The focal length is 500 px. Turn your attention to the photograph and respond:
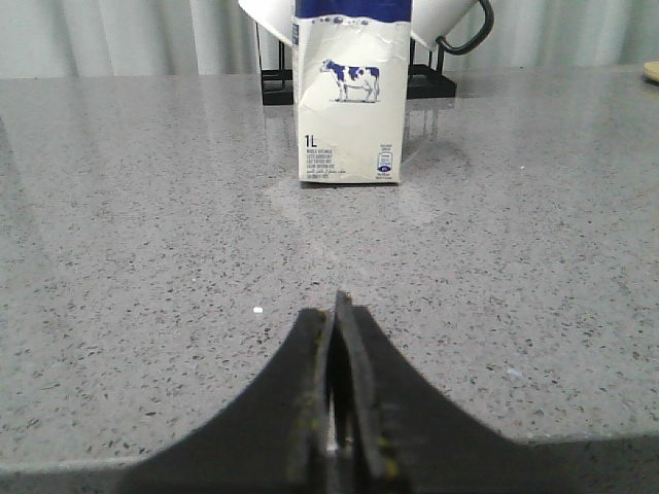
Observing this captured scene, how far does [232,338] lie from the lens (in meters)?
0.219

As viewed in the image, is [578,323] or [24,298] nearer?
[578,323]

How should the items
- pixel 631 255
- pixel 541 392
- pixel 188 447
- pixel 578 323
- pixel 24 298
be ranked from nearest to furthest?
1. pixel 188 447
2. pixel 541 392
3. pixel 578 323
4. pixel 24 298
5. pixel 631 255

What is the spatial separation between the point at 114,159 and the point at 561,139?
1.270ft

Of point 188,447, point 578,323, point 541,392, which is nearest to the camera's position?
point 188,447

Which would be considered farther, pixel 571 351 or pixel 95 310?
pixel 95 310

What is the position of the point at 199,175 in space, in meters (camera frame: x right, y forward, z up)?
(-0.100, 0.386, 0.037)

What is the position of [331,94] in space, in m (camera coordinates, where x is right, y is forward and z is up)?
(0.000, 0.329, 0.085)

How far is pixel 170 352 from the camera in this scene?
0.694 feet

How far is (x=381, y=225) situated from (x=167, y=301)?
0.133 metres

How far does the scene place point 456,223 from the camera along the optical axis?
1.021 feet

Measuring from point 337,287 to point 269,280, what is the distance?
3.5cm

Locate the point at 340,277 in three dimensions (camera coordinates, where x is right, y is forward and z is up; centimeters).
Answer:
(0.5, 26.0, -2.7)

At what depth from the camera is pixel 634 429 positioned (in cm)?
17.5

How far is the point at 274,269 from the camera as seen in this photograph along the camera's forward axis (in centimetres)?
26.8

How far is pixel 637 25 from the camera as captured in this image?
757 mm

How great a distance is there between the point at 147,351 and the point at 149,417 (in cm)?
3.6

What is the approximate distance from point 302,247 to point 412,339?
94mm

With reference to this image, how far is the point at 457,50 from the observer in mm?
543

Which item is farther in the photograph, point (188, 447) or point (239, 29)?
point (239, 29)

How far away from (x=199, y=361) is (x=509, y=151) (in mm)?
321

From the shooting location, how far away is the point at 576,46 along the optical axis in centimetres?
76.1

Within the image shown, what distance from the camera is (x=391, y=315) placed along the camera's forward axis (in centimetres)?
23.1
